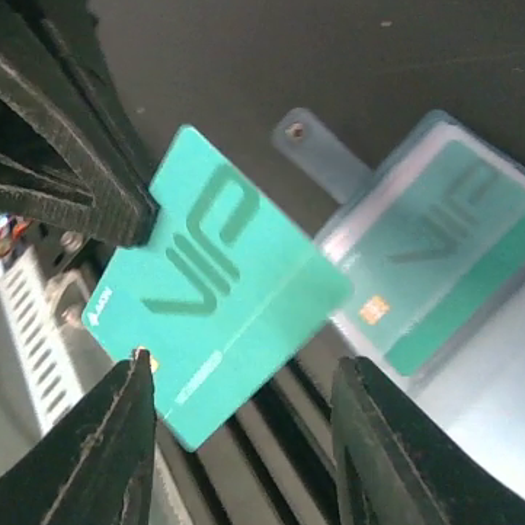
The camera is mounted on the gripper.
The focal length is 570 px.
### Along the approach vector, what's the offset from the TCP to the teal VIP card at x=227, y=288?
Roughly 0.043 m

